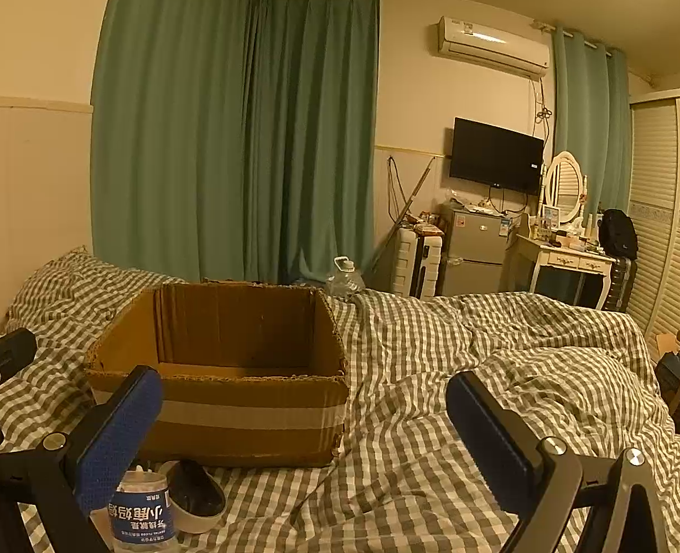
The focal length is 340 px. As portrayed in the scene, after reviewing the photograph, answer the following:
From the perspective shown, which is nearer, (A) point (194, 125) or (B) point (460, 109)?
(A) point (194, 125)

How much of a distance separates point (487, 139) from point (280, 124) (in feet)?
4.982

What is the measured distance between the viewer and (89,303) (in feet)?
1.825

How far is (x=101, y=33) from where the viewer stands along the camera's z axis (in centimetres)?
69.8

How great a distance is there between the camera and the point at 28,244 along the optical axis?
1.998ft

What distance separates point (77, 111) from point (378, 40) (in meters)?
2.151

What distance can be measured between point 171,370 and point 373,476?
0.361 meters

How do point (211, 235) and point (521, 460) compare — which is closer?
point (521, 460)

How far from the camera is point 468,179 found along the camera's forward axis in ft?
7.444

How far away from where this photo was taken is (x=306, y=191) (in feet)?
7.857

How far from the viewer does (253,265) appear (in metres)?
2.600

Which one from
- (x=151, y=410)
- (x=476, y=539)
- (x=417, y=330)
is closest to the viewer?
(x=151, y=410)

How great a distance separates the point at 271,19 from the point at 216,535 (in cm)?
292.9

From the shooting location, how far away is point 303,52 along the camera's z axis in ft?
7.034

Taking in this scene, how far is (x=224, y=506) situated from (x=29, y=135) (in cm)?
94.1

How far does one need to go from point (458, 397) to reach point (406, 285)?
2.054 metres

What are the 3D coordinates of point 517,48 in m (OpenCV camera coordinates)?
(1.351, -1.636, 1.841)

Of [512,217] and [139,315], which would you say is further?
[512,217]

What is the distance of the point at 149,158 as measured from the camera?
121.9 centimetres

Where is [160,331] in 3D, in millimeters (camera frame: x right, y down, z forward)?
(-288, 91, 491)

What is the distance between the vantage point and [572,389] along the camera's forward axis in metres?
0.392

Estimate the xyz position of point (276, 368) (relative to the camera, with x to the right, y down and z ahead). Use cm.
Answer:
(-10.5, 15.6, 55.2)

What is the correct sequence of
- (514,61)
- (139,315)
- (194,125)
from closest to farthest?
(139,315), (194,125), (514,61)
